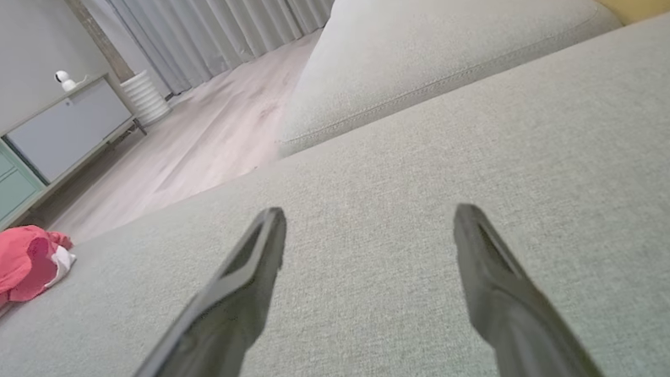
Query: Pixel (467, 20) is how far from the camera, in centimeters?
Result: 64.4
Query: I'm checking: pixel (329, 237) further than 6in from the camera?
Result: Yes.
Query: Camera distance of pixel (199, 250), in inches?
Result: 14.4
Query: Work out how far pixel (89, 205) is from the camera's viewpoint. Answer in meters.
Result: 2.226
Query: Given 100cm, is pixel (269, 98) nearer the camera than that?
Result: No.
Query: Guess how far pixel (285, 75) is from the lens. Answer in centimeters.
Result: 271.2
